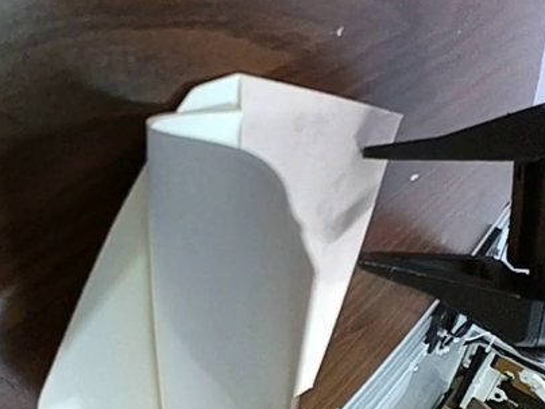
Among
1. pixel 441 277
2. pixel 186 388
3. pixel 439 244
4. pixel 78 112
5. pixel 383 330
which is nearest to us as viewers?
pixel 78 112

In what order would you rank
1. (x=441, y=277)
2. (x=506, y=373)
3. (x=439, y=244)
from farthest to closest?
(x=506, y=373), (x=439, y=244), (x=441, y=277)

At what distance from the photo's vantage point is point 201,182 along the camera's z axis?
9.3cm

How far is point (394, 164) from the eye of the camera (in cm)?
22.6

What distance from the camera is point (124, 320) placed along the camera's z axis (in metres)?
0.120

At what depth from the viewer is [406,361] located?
42.3cm

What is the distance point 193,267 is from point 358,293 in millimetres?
170

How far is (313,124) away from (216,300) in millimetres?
83

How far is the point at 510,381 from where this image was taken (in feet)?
3.901

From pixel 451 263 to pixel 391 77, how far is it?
87mm

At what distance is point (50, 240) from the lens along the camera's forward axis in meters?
0.097

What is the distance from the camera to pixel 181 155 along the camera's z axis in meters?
0.096

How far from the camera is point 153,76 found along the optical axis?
0.103 meters

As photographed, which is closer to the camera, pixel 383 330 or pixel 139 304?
pixel 139 304

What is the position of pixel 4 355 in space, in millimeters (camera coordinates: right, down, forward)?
(-67, 38, 96)

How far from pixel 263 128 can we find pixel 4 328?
9.3cm

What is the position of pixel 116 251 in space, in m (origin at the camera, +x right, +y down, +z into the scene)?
(-0.040, 0.012, 0.112)

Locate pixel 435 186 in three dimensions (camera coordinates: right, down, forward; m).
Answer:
(0.108, -0.012, 0.288)

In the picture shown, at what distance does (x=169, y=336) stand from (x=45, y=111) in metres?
0.066

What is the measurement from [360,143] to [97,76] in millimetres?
123

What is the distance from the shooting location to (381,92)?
18.8cm

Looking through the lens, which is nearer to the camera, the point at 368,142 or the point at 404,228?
the point at 368,142

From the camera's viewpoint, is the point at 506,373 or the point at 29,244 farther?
the point at 506,373
